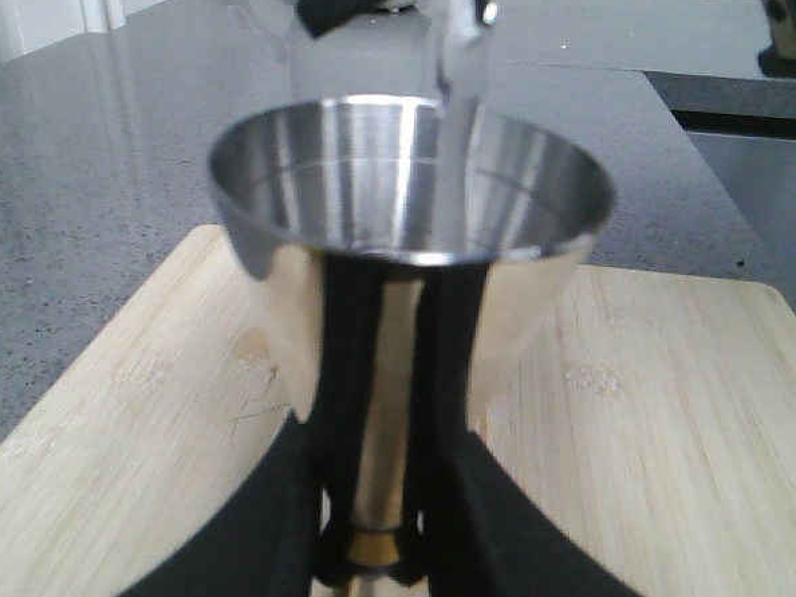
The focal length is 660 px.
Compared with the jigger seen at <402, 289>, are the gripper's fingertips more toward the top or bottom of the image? bottom
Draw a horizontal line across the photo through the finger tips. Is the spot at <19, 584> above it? no
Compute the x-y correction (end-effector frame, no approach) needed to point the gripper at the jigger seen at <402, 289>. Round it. right: 0 cm; up: 5 cm
